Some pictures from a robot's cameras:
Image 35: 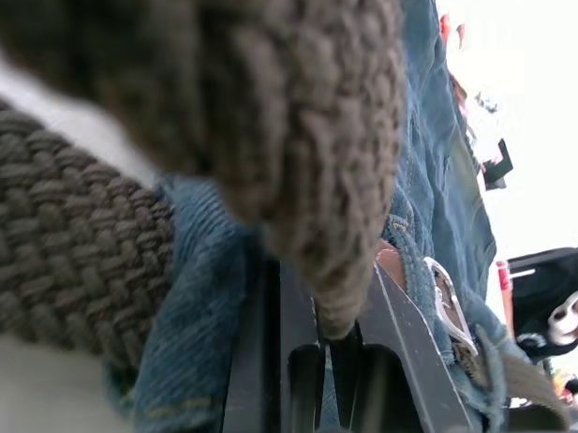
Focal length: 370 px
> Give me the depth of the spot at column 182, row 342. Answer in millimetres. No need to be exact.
~64 millimeters
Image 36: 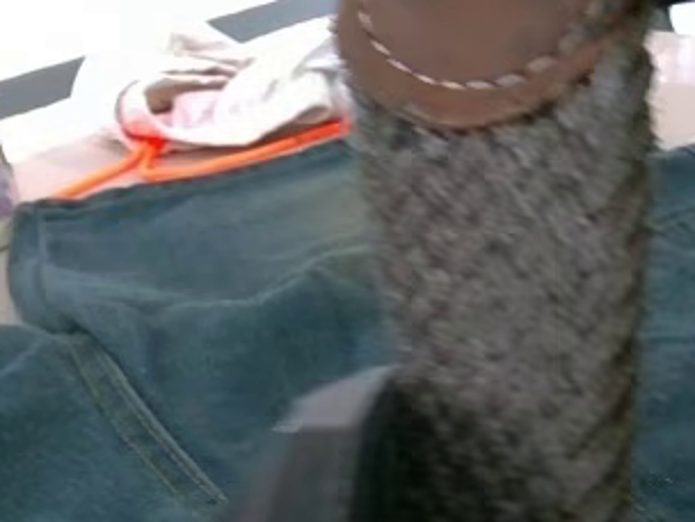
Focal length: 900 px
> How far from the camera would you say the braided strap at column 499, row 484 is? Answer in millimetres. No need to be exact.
~88 millimeters
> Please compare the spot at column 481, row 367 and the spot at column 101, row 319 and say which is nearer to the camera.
The spot at column 481, row 367
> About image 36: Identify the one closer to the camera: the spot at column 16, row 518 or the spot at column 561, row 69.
The spot at column 561, row 69
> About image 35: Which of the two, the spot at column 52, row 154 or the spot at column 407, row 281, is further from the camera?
The spot at column 407, row 281
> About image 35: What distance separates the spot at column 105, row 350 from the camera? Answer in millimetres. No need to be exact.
~71 millimeters
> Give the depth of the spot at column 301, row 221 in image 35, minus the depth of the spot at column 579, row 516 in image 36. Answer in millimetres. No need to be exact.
-33 millimeters
